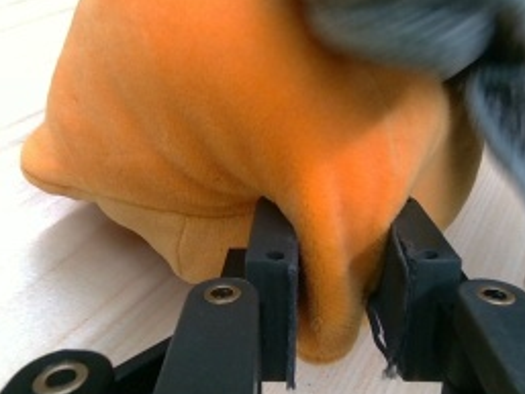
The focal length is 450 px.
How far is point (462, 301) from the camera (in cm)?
6.8
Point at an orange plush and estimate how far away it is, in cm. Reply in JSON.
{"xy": [213, 115], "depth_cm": 8.1}
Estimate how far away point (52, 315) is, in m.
0.135
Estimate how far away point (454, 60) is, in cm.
8.7
